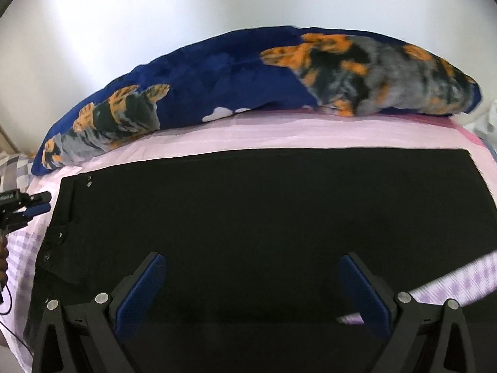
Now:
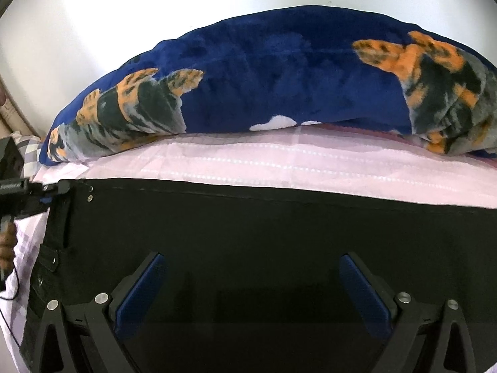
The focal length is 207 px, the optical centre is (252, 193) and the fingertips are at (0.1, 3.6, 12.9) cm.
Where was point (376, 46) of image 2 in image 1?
[277, 51]
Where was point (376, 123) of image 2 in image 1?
[288, 103]
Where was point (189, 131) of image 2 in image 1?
[161, 128]
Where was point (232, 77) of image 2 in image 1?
[188, 86]
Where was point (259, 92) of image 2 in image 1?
[204, 94]
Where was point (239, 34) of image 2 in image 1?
[191, 58]
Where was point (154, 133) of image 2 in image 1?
[136, 132]
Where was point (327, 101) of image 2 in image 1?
[246, 92]
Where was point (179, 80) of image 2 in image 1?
[154, 92]
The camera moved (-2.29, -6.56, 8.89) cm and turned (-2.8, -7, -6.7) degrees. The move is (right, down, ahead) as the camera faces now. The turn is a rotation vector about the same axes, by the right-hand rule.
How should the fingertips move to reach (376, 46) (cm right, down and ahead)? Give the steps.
Match in image 1: (277, 51)
Lens distortion: too large to triangulate
Depth by eye ≈ 11.2 cm
Right of the camera ≈ 10.1 cm
Down from the camera ≈ -12.0 cm
Offset = (right, down, depth) - fingertips = (10.1, -12.0, 11.2) - (0.1, 3.6, 12.9) = (10.0, -15.6, -1.7) cm
Between the fingers? no
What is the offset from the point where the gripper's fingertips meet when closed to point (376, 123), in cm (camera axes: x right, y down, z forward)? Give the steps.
Match in image 1: (288, 103)
Lens distortion: too large to triangulate
Depth by eye ≈ 16.6 cm
Right of the camera ≈ 12.0 cm
Down from the camera ≈ -6.9 cm
Offset = (right, down, depth) - fingertips = (12.0, -6.9, 16.6) - (0.1, 3.6, 12.9) = (11.9, -10.5, 3.7) cm
Between the fingers? no
